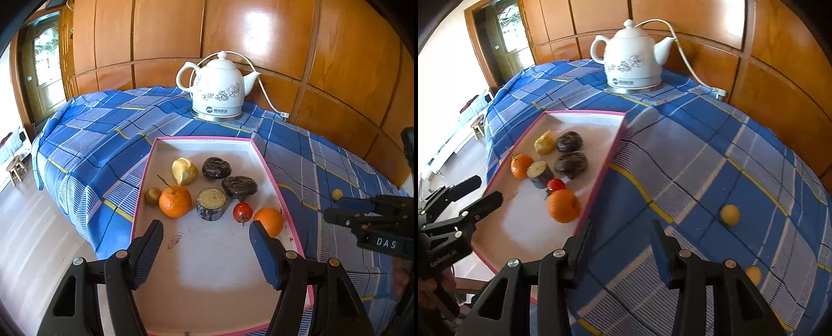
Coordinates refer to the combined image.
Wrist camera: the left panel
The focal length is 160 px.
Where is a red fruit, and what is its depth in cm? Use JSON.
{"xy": [243, 211], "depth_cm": 18.9}
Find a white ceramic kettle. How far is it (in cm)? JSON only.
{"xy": [218, 89], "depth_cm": 35.0}
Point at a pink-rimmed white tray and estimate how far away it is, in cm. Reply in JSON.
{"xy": [144, 176], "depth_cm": 21.7}
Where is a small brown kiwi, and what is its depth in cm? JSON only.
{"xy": [153, 196], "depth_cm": 19.8}
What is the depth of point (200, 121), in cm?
40.2
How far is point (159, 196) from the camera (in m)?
0.202
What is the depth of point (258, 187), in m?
0.247
